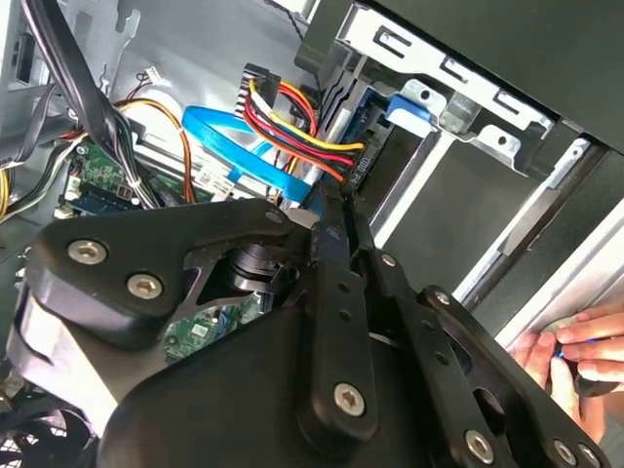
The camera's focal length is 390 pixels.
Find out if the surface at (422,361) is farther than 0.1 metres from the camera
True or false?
False
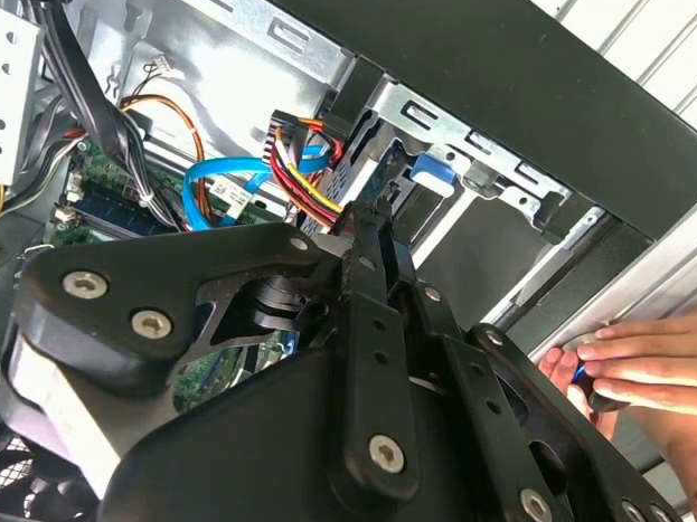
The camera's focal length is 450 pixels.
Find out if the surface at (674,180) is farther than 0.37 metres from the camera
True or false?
False
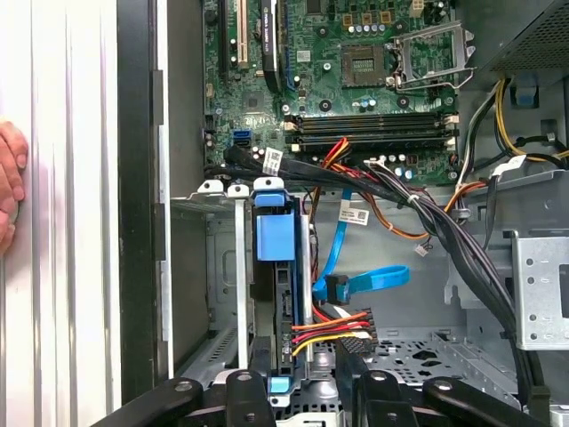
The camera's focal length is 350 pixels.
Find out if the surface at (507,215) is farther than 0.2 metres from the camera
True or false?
True
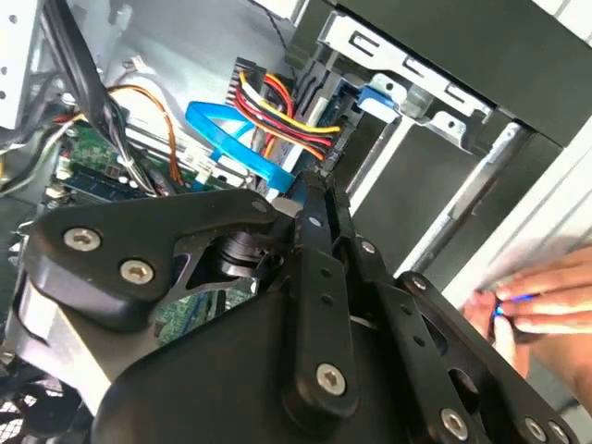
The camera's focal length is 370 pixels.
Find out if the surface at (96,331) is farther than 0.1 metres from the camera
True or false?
False
